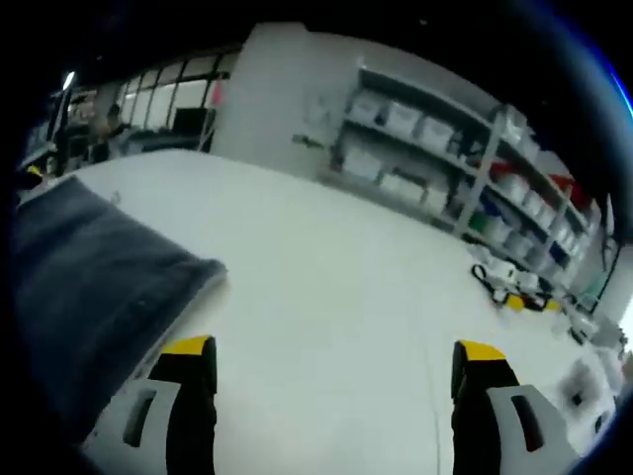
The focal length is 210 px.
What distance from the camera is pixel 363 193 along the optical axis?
2.416 metres

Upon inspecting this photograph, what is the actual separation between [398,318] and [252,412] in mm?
206

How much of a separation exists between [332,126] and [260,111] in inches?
38.06

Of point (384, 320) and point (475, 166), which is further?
point (475, 166)

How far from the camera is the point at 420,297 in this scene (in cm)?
31.4

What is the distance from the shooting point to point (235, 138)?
2.306 m

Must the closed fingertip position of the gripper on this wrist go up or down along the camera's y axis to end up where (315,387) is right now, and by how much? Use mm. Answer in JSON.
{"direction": "down", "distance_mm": 59}

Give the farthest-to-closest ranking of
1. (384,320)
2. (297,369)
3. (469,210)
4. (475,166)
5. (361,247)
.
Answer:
(475,166) → (469,210) → (361,247) → (384,320) → (297,369)

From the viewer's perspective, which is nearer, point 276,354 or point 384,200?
point 276,354

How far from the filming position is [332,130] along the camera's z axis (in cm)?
224.1

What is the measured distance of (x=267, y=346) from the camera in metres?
0.163

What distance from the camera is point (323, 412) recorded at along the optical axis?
0.404 feet

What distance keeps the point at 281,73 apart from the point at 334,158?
140.1cm

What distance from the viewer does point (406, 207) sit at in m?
2.436

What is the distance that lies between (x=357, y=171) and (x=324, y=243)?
73.96 inches

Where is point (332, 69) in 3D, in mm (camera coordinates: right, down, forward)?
(24, -2173, 1892)

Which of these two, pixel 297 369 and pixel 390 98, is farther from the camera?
pixel 390 98

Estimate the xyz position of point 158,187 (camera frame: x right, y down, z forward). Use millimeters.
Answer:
(-421, -145, 369)

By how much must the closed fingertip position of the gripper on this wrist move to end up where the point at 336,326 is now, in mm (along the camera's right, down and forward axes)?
(-5, 29, 85)

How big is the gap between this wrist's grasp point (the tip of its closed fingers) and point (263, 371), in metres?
0.080

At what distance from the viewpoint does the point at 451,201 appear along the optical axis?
91.42 inches

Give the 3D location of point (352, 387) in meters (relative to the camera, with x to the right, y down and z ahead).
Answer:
(0.019, 0.121, 0.150)

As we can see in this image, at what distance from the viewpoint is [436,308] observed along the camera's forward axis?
296 mm

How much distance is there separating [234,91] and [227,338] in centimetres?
306.1

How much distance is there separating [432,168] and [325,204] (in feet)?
7.255

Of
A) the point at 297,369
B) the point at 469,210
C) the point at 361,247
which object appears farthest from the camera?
the point at 469,210

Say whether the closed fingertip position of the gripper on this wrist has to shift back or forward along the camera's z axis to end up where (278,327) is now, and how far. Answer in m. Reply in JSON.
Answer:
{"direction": "forward", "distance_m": 0.059}
